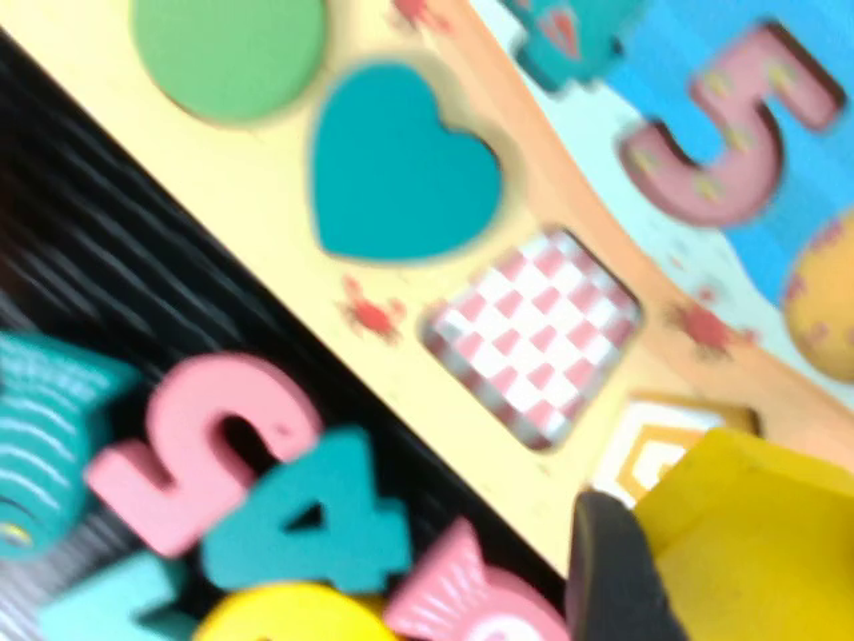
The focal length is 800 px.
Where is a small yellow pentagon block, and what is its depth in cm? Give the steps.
Location: (276, 610)
Opposite edges: (212, 612), (380, 612)
Span in pixels = 380 - 212 = 168 px
True span ≈ 3.3 cm
Distance = focal length · true span / span in pixels = 800 · 3.3 / 168 = 15.7 cm
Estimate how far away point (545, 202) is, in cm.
15.2
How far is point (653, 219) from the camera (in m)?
0.152
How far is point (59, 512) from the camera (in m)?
0.151
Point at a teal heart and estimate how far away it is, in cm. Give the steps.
Location: (407, 187)
Opposite edges: (406, 66), (406, 259)
Span in pixels = 259 - 66 = 193 px
True span ≈ 3.5 cm
Distance = focal length · true span / span in pixels = 800 · 3.5 / 193 = 14.5 cm
